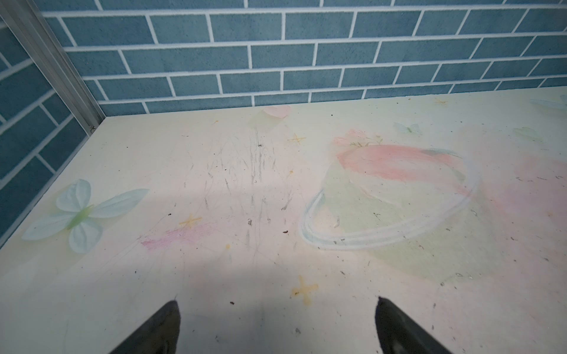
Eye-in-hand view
Input: how far away is pixel <59, 31> from the camera in this shot
Roughly is fine.
Output: Looks like 30 centimeters.
Input: Distance of pixel <247, 293> from the lens? Roughly is fine.
Output: It's roughly 17 centimeters from the lens.
Input: Pixel <448, 183> vs pixel <463, 59>: is the first one nearer the camera? Yes or no?
Output: yes
Input: Any idea how far pixel <463, 59> is from pixel <261, 74>? Roughly is fine.
Output: Roughly 42 centimeters.
Input: Which of these is closer to the viewer: pixel <261, 74> or pixel <420, 139>?
Output: Pixel <420, 139>, I think.
